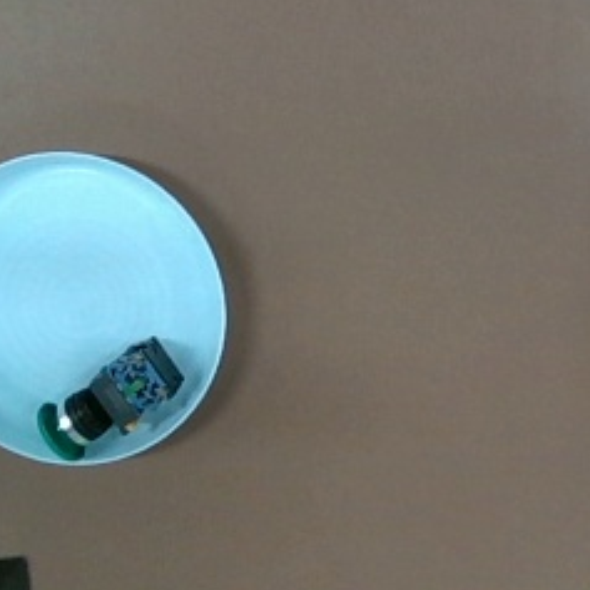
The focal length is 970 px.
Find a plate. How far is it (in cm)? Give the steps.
Location: (28, 275)
Opposite edges: (69, 153), (69, 464)
Size in pixels = 464 - 153 = 311 px
Actual size ≈ 18.0 cm
Depth = focal length * actual size / size in pixels = 970 * 18.0 / 311 = 56.1 cm
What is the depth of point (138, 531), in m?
0.589
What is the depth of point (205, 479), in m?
0.583
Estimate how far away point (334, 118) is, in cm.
55.3
